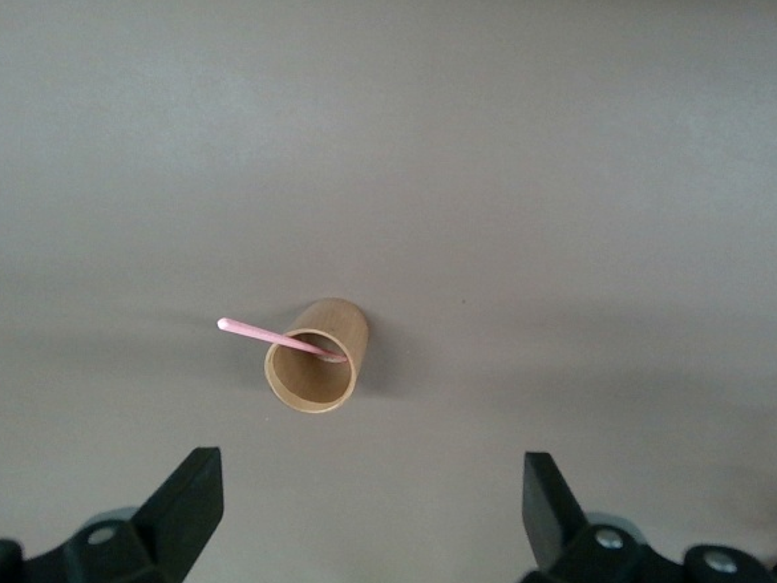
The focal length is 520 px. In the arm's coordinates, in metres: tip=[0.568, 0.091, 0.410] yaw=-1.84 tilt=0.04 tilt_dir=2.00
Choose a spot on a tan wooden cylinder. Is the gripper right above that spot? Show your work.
Tan wooden cylinder: pixel (311, 383)
Going straight down, the gripper lands at: (408, 277)
Error right in the image ≈ -0.097 m
Error up in the image ≈ -0.096 m
Image right, in the arm's axes = (cos(yaw), sin(yaw)) = (cos(-1.84), sin(-1.84)) = (-0.266, -0.964)
Image up, in the arm's axes = (-sin(yaw), cos(yaw)) = (0.964, -0.266)
Move = error right × image right + error up × image up = -0.097 × (-0.266, -0.964) + (-0.096) × (0.964, -0.266) = (-0.067, 0.119) m
Target = tip + move = (0.568, 0.091) + (-0.067, 0.119) = (0.501, 0.210) m
Distance to move = √((-0.067)² + 0.119²) = 0.137 m
Lined up (within 0.02 m)? 0.137 ≥ 0.02, so no
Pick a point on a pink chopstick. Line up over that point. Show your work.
Pink chopstick: pixel (229, 326)
Going straight down, the gripper lands at: (408, 277)
Error right in the image ≈ -0.125 m
Error up in the image ≈ -0.005 m
Image right, in the arm's axes = (cos(yaw), sin(yaw)) = (cos(-1.84), sin(-1.84)) = (-0.266, -0.964)
Image up, in the arm's axes = (-sin(yaw), cos(yaw)) = (0.964, -0.266)
Move = error right × image right + error up × image up = -0.125 × (-0.266, -0.964) + (-0.005) × (0.964, -0.266) = (0.028, 0.122) m
Target = tip + move = (0.568, 0.091) + (0.028, 0.122) = (0.596, 0.213) m
Distance to move = √(0.028² + 0.122²) = 0.125 m
Lined up already (within 0.02 m)? 0.125 ≥ 0.02, so no
